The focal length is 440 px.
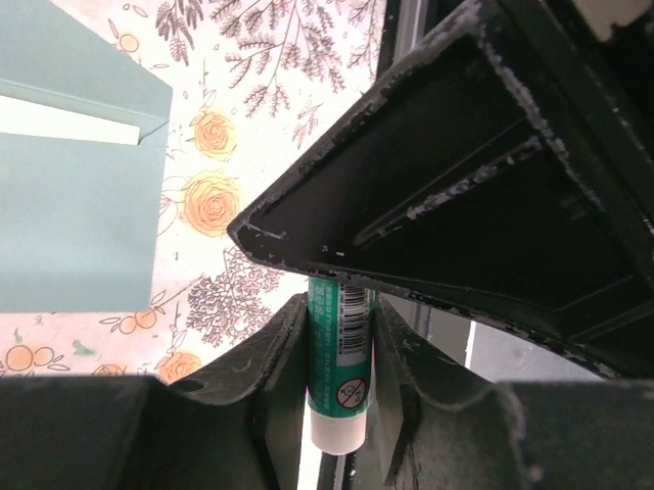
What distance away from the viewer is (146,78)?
245mm

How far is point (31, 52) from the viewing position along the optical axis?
21.7 cm

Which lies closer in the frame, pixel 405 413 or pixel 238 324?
pixel 405 413

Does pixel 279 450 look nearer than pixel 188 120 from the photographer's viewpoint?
Yes

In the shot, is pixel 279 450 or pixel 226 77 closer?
pixel 279 450

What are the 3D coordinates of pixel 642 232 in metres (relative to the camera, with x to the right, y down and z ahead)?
(0.048, -0.002, 0.064)

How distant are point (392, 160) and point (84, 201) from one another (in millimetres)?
203

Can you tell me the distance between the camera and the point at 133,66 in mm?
242

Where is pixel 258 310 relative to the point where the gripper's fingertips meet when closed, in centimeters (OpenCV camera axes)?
(-5.0, 2.4, 14.6)

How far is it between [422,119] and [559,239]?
0.111 feet

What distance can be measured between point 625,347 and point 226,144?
0.794 ft

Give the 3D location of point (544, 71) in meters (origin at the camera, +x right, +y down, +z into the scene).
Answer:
(0.030, -0.024, 0.059)

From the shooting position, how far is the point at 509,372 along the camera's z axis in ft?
1.509

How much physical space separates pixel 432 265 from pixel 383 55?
0.948 feet

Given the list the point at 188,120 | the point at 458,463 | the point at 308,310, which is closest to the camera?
the point at 458,463

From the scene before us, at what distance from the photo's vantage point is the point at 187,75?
0.259 metres

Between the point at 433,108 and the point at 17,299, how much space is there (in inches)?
9.08

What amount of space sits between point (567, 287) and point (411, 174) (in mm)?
38

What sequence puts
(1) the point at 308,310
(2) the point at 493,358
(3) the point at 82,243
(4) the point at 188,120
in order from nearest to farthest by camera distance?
1. (1) the point at 308,310
2. (3) the point at 82,243
3. (4) the point at 188,120
4. (2) the point at 493,358

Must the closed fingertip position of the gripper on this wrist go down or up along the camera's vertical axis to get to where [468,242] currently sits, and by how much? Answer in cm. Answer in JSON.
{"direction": "up", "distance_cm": 2.1}

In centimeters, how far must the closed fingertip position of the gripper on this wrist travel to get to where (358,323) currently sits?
3.1

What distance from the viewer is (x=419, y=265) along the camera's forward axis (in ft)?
0.313

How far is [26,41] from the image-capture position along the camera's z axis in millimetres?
216

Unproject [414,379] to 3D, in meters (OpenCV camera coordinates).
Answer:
(0.015, 0.024, 0.076)

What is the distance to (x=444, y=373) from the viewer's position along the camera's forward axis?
8.0 centimetres

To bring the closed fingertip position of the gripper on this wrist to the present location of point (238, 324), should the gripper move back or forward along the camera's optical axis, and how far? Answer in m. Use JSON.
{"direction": "forward", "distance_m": 0.139}

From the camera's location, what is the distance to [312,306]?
12.0cm
